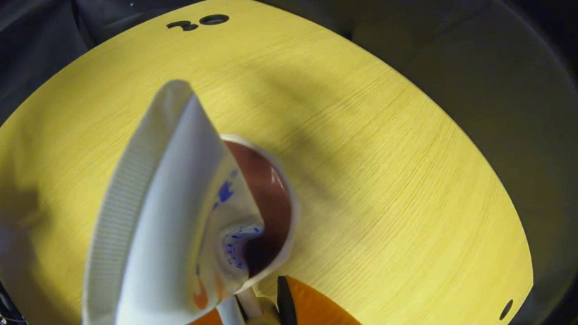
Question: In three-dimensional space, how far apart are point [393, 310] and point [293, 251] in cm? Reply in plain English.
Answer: The distance from point [393, 310] to point [293, 251] is 12.5 cm.

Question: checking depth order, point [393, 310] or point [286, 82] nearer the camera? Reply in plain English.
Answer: In this photo, of point [393, 310] and point [286, 82], the one closer to the camera is point [393, 310].

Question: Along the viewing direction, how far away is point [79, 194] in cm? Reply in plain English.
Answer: The camera is separated from point [79, 194] by 16.3 cm.

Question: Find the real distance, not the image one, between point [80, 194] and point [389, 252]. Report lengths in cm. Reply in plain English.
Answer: Point [389, 252] lies at a distance from point [80, 194] of about 32.3 cm.

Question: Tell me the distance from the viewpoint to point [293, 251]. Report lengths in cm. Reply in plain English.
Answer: Along the camera's viewing axis, point [293, 251] is 17.1 cm out.

